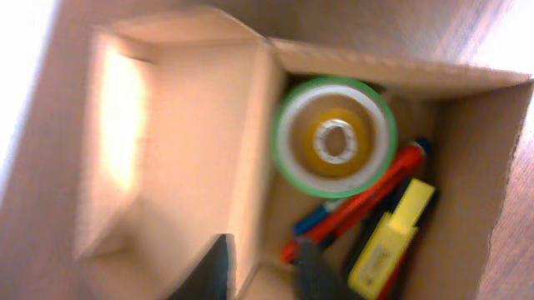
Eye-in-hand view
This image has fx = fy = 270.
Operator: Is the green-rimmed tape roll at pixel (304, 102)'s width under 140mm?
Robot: yes
